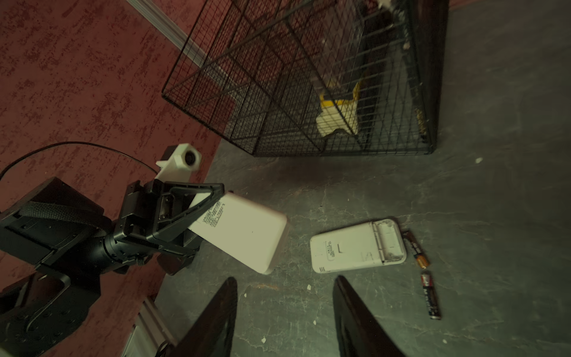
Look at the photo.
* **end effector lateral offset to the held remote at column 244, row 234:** left: 3.5 cm
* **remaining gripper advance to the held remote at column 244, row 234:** 8.7 cm
